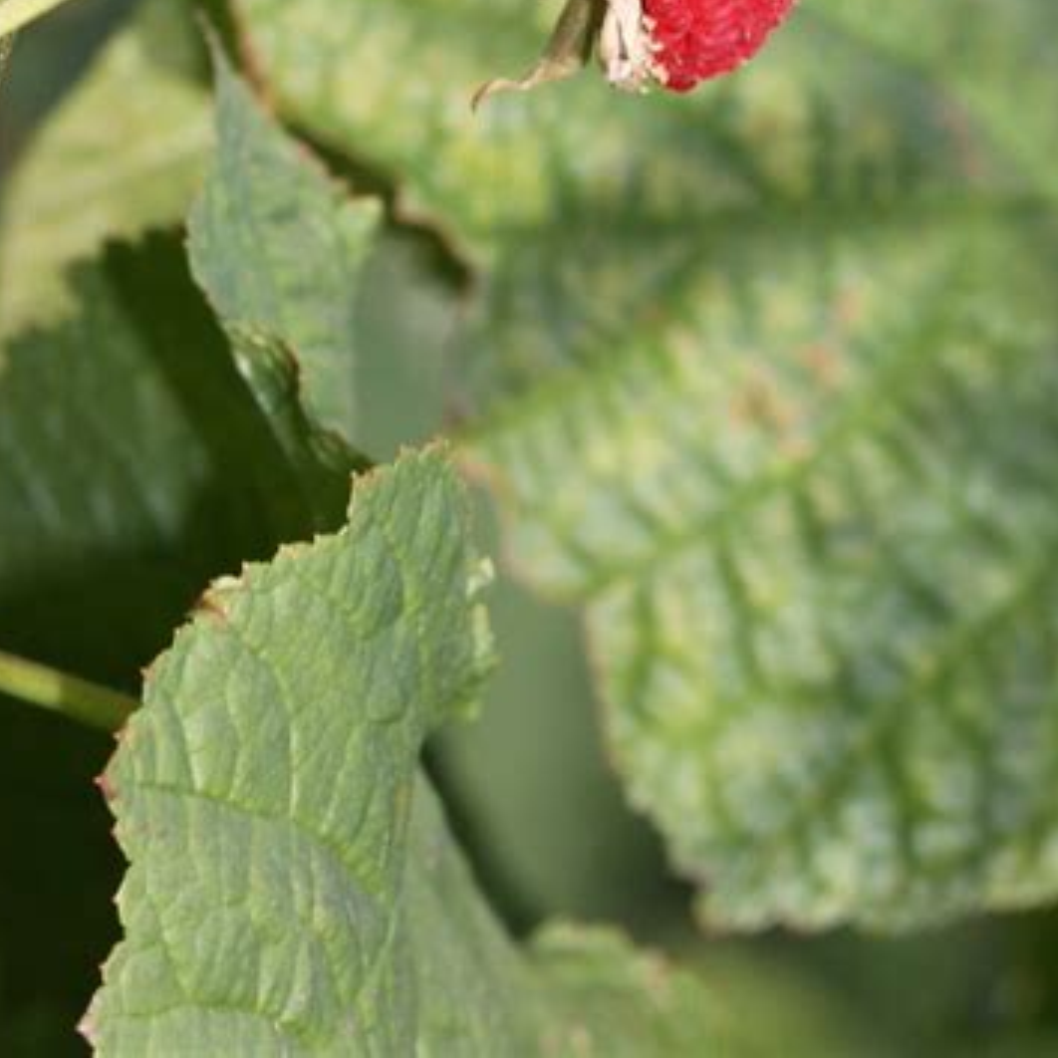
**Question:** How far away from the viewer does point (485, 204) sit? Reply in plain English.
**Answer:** In this image, the depth of point (485, 204) is roughly 13.0 inches.

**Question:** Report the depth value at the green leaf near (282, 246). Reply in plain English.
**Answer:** From the lens, the green leaf near (282, 246) is about 11.1 inches away.

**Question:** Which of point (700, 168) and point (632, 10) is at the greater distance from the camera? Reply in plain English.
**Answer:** Between point (700, 168) and point (632, 10), the object deeper in the scene is point (700, 168).

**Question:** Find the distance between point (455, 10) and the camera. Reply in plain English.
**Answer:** From the lens, point (455, 10) is about 13.2 inches away.

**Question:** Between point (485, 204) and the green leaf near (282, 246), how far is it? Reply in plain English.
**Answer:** Straight-line distance, the green leaf near (282, 246) to point (485, 204): 2.0 inches.

